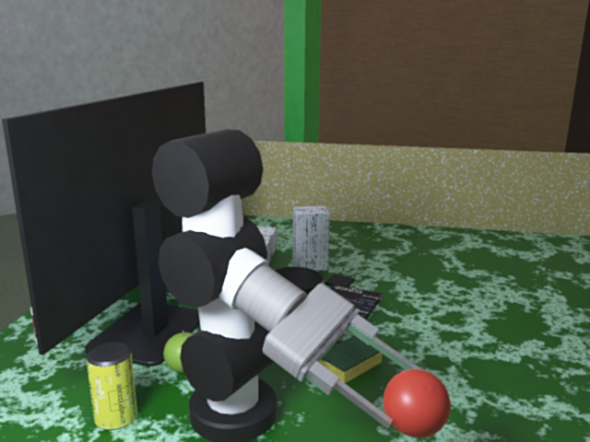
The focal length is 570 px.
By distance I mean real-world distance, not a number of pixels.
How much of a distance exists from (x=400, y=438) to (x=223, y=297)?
359 millimetres

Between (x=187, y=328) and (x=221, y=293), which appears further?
(x=187, y=328)

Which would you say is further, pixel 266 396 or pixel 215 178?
pixel 266 396

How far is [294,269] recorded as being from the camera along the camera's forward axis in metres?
1.437

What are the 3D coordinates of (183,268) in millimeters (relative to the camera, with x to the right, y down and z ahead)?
(-152, 65, 787)

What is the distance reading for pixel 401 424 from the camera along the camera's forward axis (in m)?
0.688

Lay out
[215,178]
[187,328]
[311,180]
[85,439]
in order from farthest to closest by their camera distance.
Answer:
[311,180], [187,328], [85,439], [215,178]

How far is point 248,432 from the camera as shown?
2.836 ft

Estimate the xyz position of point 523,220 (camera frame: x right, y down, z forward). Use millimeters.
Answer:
(703, -1, 1768)

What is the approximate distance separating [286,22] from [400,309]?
1721 millimetres

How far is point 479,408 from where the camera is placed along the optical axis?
3.127ft

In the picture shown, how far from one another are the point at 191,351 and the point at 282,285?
7.62 inches

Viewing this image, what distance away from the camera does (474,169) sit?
1744mm

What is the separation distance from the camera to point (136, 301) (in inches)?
51.71

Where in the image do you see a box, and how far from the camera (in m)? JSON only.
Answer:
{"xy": [311, 237], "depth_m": 1.454}

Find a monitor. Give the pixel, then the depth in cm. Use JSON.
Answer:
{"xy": [100, 215], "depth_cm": 97.5}

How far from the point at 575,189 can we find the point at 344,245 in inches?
28.22

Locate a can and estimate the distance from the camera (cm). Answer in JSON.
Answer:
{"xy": [112, 385], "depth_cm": 86.7}

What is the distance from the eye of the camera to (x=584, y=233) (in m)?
1.750

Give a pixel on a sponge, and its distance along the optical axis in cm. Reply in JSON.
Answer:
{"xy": [350, 358], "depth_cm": 103.8}

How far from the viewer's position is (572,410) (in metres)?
0.950
